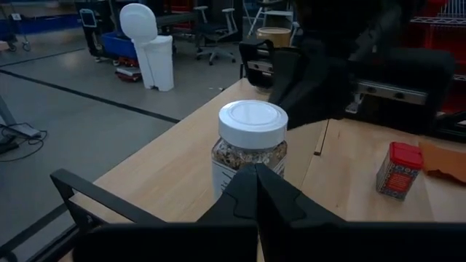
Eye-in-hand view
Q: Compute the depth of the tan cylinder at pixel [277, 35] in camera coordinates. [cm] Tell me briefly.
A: The camera is 38.8 centimetres from the tan cylinder at pixel [277, 35].
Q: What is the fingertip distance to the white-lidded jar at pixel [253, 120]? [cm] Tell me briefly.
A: Something like 4.5 centimetres.
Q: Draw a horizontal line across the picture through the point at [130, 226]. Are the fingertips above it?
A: Yes.
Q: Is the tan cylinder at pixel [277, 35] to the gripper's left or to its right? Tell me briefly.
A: That's right.
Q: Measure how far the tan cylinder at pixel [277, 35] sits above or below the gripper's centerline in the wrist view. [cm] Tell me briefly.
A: Nudge it 7.6 centimetres up.
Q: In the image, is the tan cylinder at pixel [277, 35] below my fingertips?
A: No.
